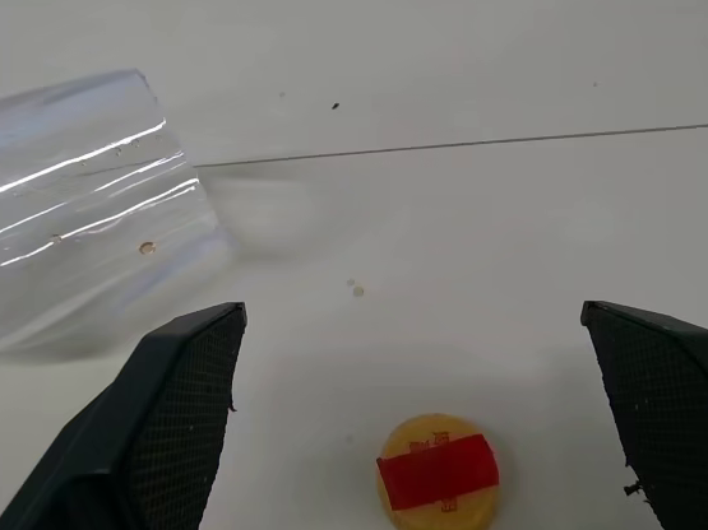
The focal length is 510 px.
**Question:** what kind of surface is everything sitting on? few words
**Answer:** A white, smooth surface

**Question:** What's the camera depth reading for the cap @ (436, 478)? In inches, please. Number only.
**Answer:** 4.3

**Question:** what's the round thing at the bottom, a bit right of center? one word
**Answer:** Cap

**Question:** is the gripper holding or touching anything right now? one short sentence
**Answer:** No, the jaws are open and not holding anything.

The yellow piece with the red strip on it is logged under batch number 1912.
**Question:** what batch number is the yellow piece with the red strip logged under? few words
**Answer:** Batch number 1912

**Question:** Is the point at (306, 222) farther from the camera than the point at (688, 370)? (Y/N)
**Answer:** Y

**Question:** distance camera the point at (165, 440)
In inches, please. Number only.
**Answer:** 2.6

